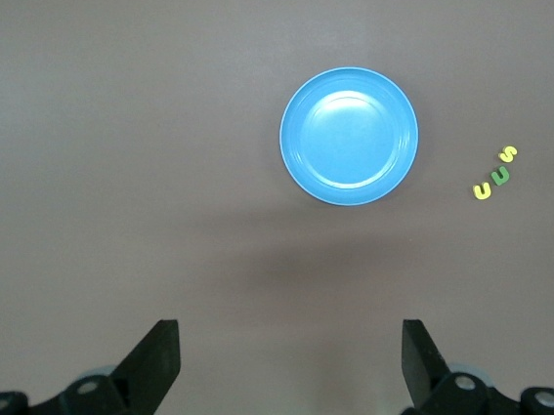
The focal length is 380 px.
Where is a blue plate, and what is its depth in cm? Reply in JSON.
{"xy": [349, 137], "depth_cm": 55.9}
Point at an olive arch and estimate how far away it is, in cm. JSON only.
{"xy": [499, 176], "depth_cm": 57.5}
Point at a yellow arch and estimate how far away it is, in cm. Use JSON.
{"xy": [482, 190], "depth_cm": 58.0}
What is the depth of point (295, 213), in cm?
58.3
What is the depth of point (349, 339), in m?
0.617
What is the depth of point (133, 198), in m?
0.576
